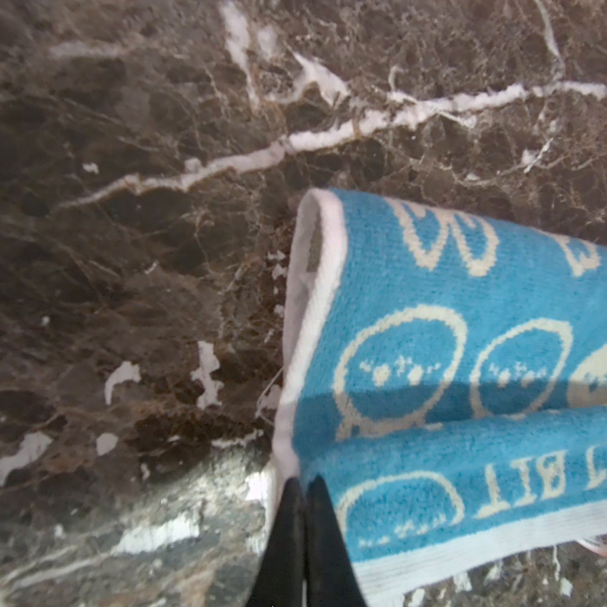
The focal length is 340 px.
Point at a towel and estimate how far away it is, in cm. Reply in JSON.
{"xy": [468, 327], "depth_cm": 11.8}
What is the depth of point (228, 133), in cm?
10.3
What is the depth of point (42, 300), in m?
0.09
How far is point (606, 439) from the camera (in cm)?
15.4
